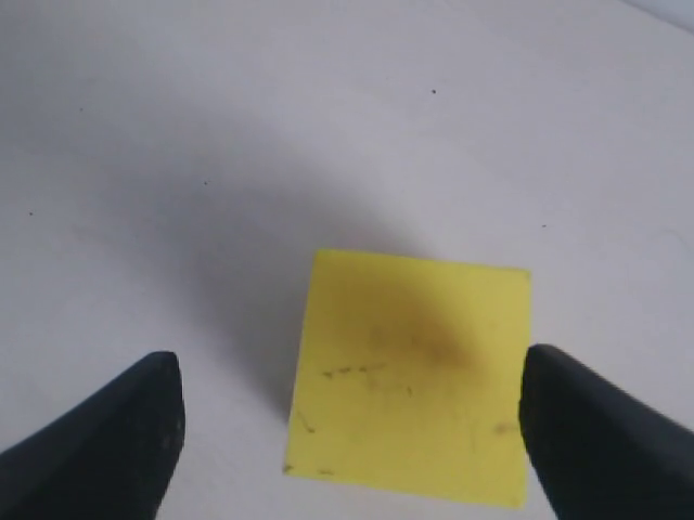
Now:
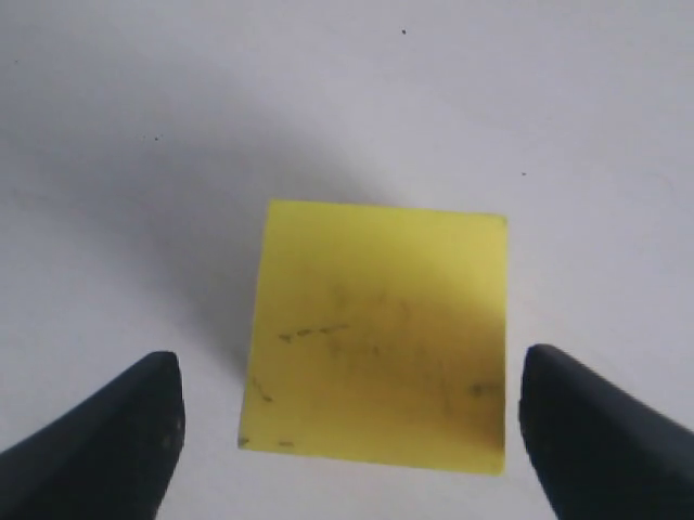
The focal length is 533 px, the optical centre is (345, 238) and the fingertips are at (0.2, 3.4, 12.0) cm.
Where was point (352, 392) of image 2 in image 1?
[387, 427]
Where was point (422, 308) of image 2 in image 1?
[451, 352]
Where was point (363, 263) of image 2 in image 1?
[399, 309]
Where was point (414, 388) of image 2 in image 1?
[443, 425]
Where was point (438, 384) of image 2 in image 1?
[465, 422]
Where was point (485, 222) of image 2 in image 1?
[510, 275]
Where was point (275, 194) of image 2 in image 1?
[317, 241]
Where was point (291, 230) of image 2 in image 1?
[335, 277]
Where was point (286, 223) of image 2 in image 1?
[330, 271]
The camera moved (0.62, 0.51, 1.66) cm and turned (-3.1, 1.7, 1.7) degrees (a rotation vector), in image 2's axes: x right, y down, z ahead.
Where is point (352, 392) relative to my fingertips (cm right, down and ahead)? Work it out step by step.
In image 1: (387, 427)
Lens distortion: small
With the camera's turn undone = (387, 427) rotated by (3.1, -1.7, -1.7) degrees = (376, 394)
Disparity in x = 376 - 352 = 24 px
Pixels from centre = 376 - 345 = 31 px
Depth = (focal length * move right - pixels from centre * move ahead) / disparity = (533 * 0.62 - 31 * 1.66) / 24 = (330.46 - 51.46) / 24 = 279 / 24 = 11.6 cm
Right of the camera = (x - centre x) * depth / focal length = (352 - 345) * 11.6 / 533 = 0.2 cm
Down from the camera = (y - centre y) * depth / focal length = (392 - 238) * 11.6 / 533 = 3.4 cm
From the fingertips = (right, down, depth) - fingertips = (0.2, 3.4, 11.6) - (0.2, 3.4, 12.0) = (0.0, 0.0, -0.4) cm
Between the fingers? yes
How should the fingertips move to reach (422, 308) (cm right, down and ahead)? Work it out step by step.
In image 1: (451, 352)
Lens distortion: small
With the camera's turn undone = (451, 352) rotated by (3.1, -1.7, -1.7) degrees = (437, 319)
Disparity in x = 437 - 422 = 15 px
Pixels from centre = 437 - 345 = 92 px
Depth = (focal length * move right - pixels from centre * move ahead) / disparity = (533 * 0.62 - 92 * 1.66) / 15 = (330.46 - 152.72) / 15 = 177.74 / 15 = 11.8 cm
Right of the camera = (x - centre x) * depth / focal length = (422 - 345) * 11.8 / 533 = 1.7 cm
Down from the camera = (y - centre y) * depth / focal length = (308 - 238) * 11.8 / 533 = 1.5 cm
From the fingertips = (right, down, depth) - fingertips = (1.7, 1.5, 11.8) - (0.2, 3.4, 12.0) = (1.5, -1.9, -0.2) cm
Between the fingers? no
